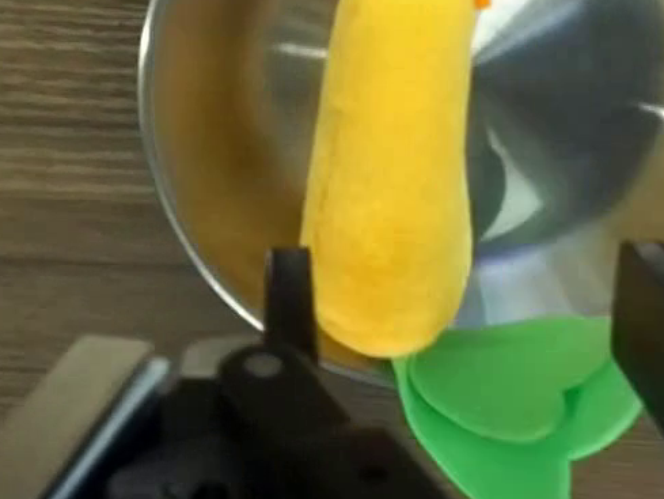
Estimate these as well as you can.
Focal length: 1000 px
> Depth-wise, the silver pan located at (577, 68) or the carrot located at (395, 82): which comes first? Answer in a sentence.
Between the silver pan located at (577, 68) and the carrot located at (395, 82), the lens is nearest to the carrot.
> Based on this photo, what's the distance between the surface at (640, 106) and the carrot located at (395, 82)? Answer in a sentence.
The distance separating the surface at (640, 106) and the carrot located at (395, 82) is roughly 7.6 cm.
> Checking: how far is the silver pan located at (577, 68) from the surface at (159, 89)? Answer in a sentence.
Measured in 3D, the distance from the silver pan located at (577, 68) to the surface at (159, 89) is 9.3 cm.
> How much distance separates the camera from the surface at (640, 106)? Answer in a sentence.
Seen from the camera, the surface at (640, 106) lies at a depth of 22.6 cm.
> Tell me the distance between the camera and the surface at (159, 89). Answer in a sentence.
The depth of the surface at (159, 89) is 20.6 cm.
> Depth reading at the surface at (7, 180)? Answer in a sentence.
In camera coordinates, the surface at (7, 180) has a depth of 23.8 cm.
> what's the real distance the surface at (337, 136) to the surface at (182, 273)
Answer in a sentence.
The segment joining the surface at (337, 136) and the surface at (182, 273) has a length of 8.3 cm.
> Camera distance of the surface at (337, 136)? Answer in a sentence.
The z-distance from the camera to the surface at (337, 136) is 18.1 cm.
